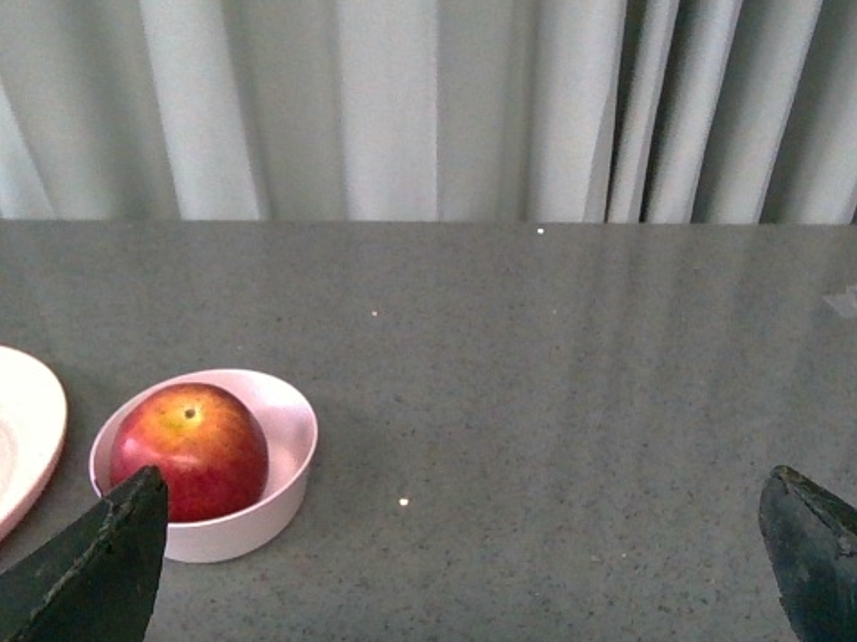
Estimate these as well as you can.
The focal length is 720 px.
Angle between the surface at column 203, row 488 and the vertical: 24°
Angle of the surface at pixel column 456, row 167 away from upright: 3°
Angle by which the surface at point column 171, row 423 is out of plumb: 72°
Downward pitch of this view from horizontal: 33°
